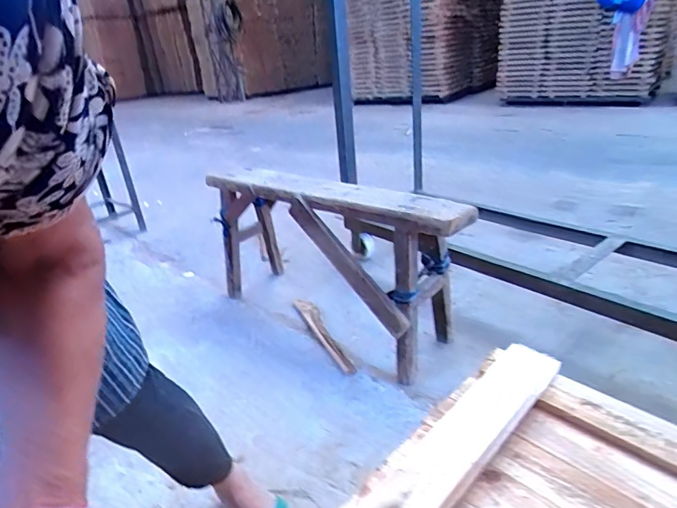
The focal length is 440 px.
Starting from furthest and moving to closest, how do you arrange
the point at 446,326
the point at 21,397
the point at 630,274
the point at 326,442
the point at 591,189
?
the point at 591,189 → the point at 630,274 → the point at 446,326 → the point at 326,442 → the point at 21,397

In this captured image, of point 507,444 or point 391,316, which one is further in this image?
point 391,316

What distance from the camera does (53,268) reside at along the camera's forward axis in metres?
0.321

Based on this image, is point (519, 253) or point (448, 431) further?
point (519, 253)

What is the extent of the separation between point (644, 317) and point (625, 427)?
0.601 m

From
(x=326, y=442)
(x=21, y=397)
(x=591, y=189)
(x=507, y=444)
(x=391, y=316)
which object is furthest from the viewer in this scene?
(x=591, y=189)

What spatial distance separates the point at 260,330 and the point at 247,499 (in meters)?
0.668

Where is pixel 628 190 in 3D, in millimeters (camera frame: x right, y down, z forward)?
(1400, -304, 2147)

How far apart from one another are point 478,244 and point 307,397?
1044 millimetres

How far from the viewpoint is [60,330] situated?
32.4 centimetres

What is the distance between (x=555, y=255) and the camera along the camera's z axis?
5.406 feet

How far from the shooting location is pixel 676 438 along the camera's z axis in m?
0.523

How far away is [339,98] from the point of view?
1.603m

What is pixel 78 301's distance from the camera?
1.088 ft

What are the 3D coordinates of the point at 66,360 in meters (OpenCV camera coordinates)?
(-0.198, 0.077, 0.324)

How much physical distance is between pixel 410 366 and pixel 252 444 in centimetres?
42.0

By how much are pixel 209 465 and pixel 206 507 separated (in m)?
0.204

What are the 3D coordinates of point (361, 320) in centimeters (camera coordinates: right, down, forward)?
(7.1, 20.6, 138.0)

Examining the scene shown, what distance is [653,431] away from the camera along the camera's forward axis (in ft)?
1.761

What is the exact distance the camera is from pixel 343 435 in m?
0.994

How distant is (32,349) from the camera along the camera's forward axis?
0.324 metres

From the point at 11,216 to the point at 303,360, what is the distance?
3.487 ft

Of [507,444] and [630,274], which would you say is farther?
[630,274]
